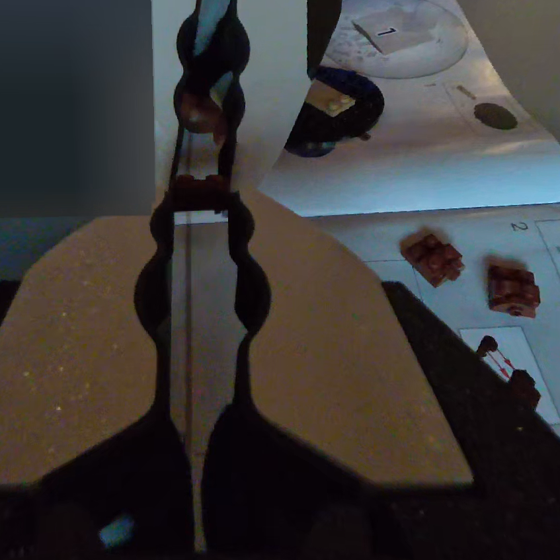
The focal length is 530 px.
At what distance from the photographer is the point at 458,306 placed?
0.724ft

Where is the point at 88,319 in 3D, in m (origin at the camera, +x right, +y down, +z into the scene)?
(-0.032, 0.006, 0.083)

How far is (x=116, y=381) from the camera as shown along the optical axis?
0.074 m

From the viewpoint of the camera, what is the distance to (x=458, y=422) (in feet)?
0.251

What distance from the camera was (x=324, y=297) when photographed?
0.307 ft

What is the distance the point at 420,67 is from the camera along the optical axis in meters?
0.305

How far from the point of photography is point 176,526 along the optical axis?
0.170 metres

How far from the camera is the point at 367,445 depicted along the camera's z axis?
0.072m

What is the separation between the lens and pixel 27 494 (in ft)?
0.199

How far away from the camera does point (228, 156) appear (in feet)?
0.528
